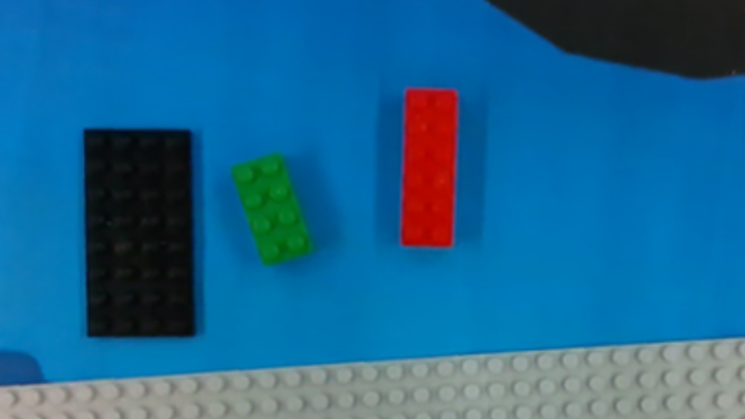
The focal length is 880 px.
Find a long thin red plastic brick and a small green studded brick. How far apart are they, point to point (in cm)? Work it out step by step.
Long thin red plastic brick: at (430, 149), depth ~ 27.3 cm
Small green studded brick: at (259, 175), depth ~ 27.1 cm
Offset in the image plane ~ 5.3 cm
Depth offset = 27.3 - 27.1 = 0.2 cm
Total distance = sqrt(offset in the image plane**2 + depth offset**2) = sqrt(5.3**2 + 0.2**2) = 5.3 cm
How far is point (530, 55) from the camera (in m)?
0.280
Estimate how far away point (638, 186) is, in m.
0.282
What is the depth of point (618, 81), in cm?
28.1
